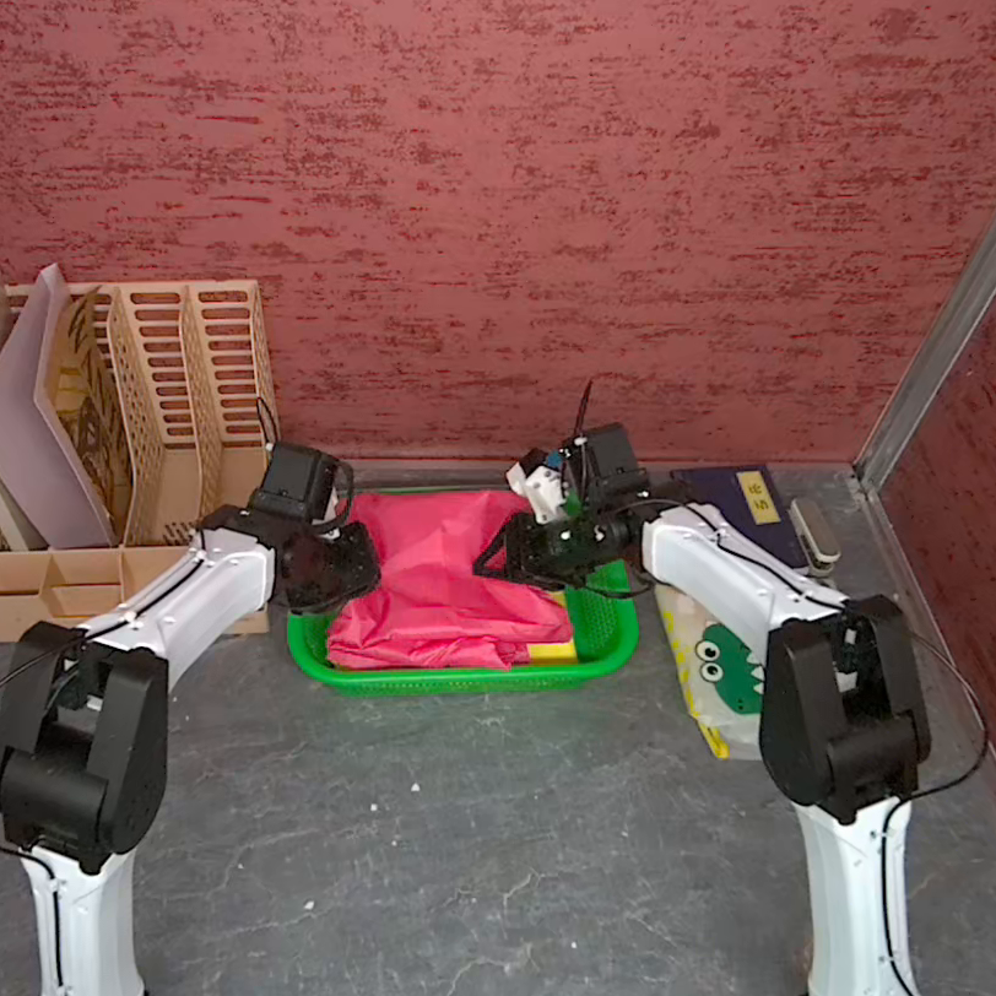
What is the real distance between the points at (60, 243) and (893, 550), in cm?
113.4
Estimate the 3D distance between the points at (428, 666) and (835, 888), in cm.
42.1
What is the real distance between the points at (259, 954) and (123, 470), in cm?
58.5
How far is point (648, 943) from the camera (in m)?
0.84
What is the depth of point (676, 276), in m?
1.03
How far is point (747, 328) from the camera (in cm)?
109.7
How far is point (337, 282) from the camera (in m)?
1.04
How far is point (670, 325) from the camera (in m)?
1.09
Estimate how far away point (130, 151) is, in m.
0.93
